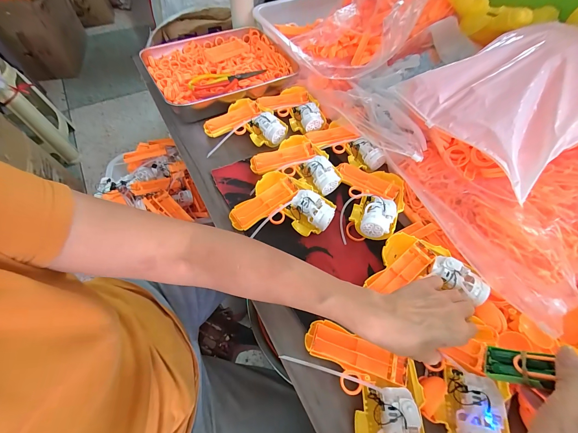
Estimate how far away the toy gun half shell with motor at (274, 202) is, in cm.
39.7
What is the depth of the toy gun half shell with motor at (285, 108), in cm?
53.2
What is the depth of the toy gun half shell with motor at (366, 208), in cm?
41.8
